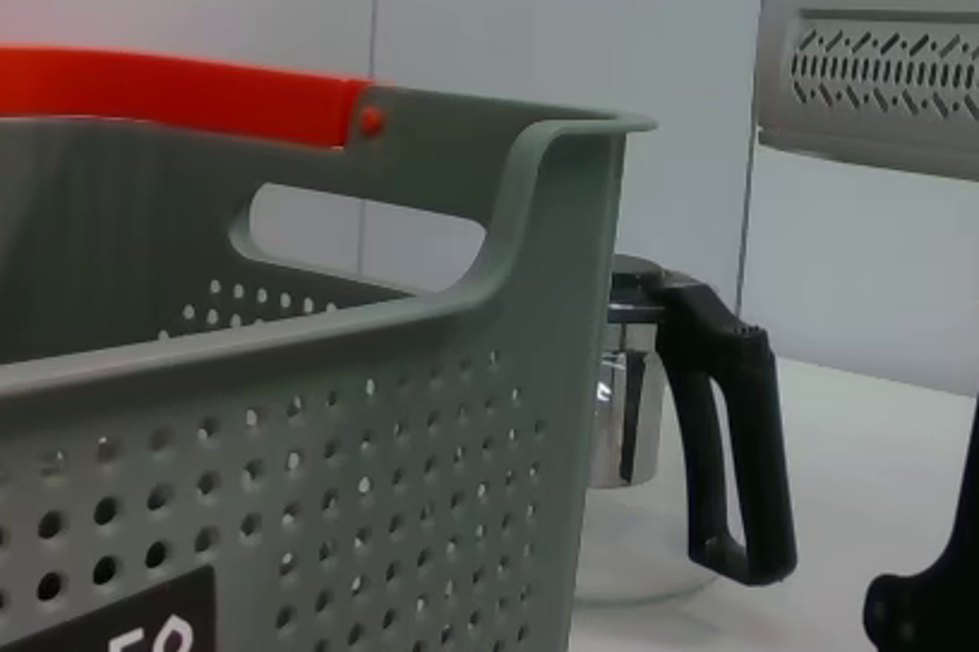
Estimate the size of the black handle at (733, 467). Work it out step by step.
Real size ≈ 10.8 cm
Edge pixels: (706, 286), (751, 584)
Size in pixels = √((751 − 706)² + (584 − 286)²) = 301 px
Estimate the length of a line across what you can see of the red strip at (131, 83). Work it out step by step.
Real size ≈ 2.2 cm
Edge pixels: (129, 118), (134, 53)
Size in pixels = √((134 − 129)² + (118 − 53)²) = 65 px
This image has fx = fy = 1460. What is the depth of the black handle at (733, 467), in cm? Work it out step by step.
Depth = focal length × real size ÷ size in pixels = 1460 × 10.8 ÷ 301 = 52.4 cm
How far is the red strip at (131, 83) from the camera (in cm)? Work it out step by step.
Depth = focal length × real size ÷ size in pixels = 1460 × 2.2 ÷ 65 = 49.4 cm
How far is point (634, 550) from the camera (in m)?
0.590
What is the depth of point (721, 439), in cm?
54.9
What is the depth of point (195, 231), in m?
0.495
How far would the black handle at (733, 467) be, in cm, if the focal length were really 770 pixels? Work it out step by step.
Depth = focal length × real size ÷ size in pixels = 770 × 10.8 ÷ 301 = 27.6 cm
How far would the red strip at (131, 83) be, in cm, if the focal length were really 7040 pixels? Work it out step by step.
Depth = focal length × real size ÷ size in pixels = 7040 × 2.2 ÷ 65 = 238.3 cm
